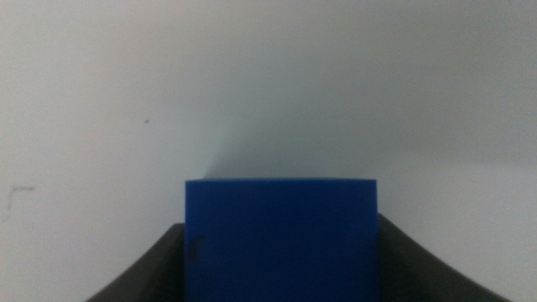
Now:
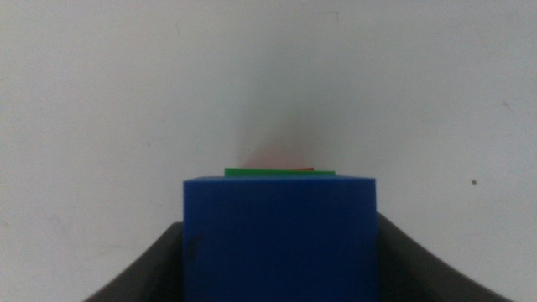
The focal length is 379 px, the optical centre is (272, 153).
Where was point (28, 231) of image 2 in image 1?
out of view
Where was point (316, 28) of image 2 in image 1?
out of view
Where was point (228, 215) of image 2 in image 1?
moved
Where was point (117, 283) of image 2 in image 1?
on the gripper
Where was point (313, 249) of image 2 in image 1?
moved
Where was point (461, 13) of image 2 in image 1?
out of view
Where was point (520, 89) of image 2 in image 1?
out of view
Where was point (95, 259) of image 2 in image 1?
out of view
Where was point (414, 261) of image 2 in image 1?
on the gripper
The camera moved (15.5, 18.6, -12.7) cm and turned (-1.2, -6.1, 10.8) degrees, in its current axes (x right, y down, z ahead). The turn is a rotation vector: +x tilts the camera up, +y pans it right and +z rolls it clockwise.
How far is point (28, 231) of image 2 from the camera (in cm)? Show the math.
Match in image 1: out of view, so can't triangulate
Depth by eye ≈ 27.5 cm
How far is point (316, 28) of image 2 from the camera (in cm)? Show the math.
Match in image 1: out of view, so can't triangulate
Depth by eye ≈ 28.1 cm
